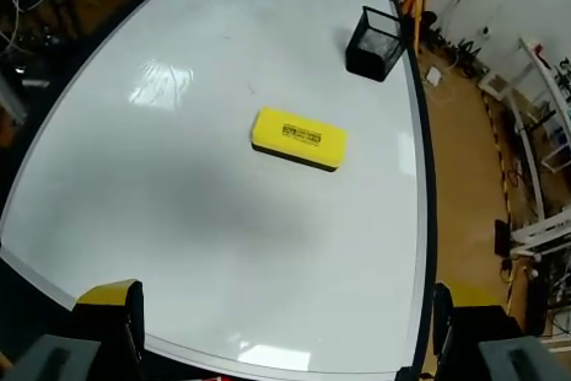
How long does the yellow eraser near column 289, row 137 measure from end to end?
About 109 mm.
